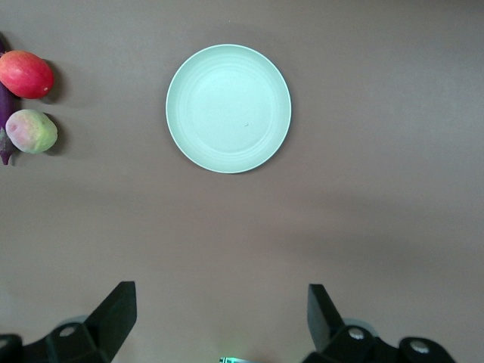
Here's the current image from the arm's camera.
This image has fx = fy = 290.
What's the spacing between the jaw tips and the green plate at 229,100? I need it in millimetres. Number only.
433
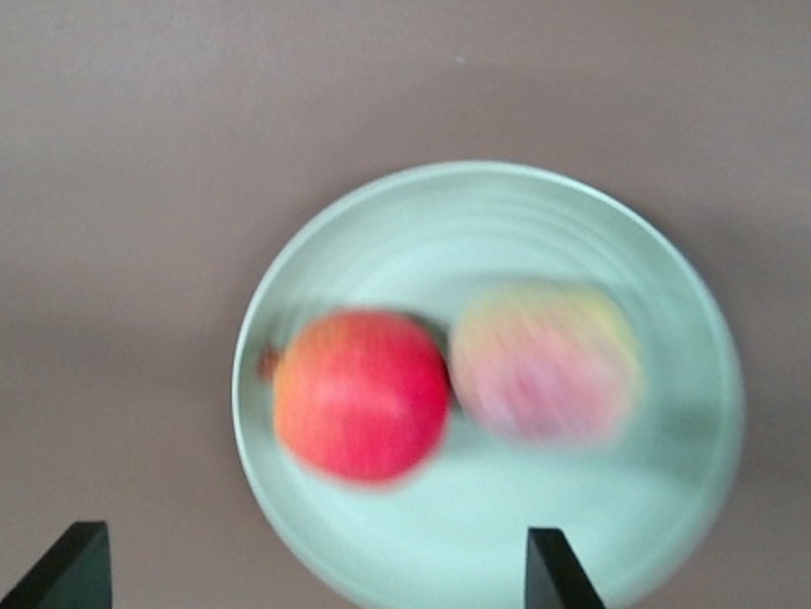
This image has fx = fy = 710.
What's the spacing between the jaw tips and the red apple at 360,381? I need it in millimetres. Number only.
123
